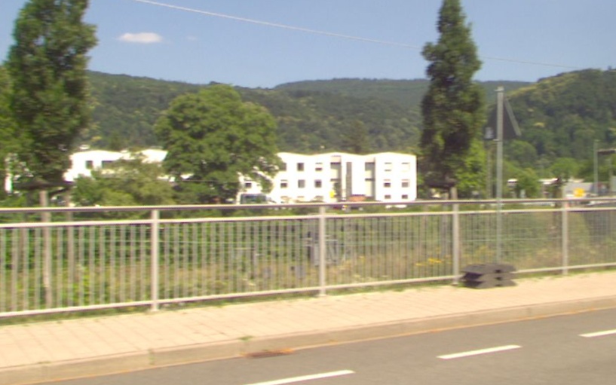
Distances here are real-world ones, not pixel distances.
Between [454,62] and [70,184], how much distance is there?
707 centimetres

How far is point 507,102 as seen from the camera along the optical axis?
1151cm

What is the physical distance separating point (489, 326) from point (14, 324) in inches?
225

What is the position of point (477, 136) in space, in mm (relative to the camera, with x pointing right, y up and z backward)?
(3129, 987, -13553)

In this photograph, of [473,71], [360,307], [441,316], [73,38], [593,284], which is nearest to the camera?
[441,316]

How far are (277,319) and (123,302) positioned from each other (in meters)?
2.74

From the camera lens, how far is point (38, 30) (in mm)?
10255

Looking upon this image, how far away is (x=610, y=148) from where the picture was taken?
1535 inches

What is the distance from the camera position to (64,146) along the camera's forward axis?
1066 cm

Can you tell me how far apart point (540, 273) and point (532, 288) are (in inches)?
71.7

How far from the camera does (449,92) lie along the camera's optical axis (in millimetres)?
13828

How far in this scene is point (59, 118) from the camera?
1035 centimetres

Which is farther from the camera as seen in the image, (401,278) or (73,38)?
(401,278)

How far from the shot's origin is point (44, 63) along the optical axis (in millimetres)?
10204

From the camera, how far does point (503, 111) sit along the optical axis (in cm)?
1153

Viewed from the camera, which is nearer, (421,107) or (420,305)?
(420,305)

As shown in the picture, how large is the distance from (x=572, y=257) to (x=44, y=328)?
11187 mm

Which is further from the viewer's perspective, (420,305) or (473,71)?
(473,71)

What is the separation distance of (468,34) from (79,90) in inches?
283

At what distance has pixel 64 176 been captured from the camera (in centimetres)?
1070

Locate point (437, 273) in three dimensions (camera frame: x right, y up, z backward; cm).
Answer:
(208, -125, -1182)

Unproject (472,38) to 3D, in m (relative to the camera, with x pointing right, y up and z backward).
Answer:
(3.07, 2.75, -13.68)

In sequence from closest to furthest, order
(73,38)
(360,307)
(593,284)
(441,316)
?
(441,316), (360,307), (73,38), (593,284)
